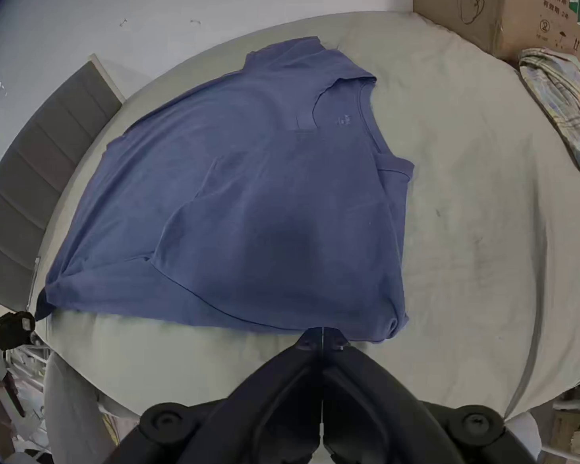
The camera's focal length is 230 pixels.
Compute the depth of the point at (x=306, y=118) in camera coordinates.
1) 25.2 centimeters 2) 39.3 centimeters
1
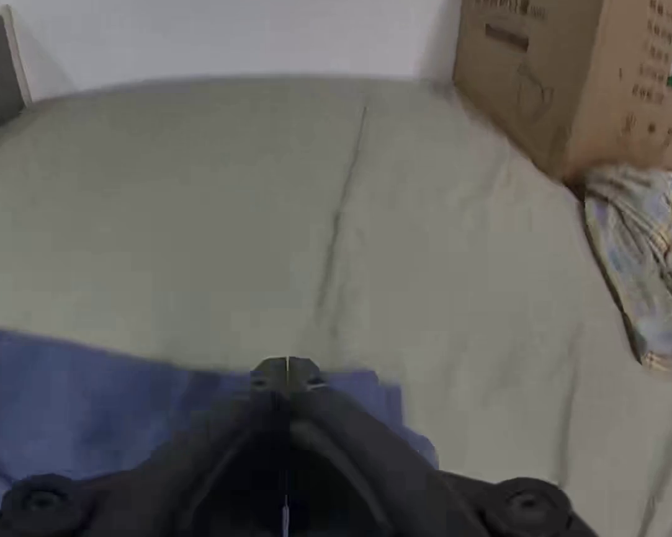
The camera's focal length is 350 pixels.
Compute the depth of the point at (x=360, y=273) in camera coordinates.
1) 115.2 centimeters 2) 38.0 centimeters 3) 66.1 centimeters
2
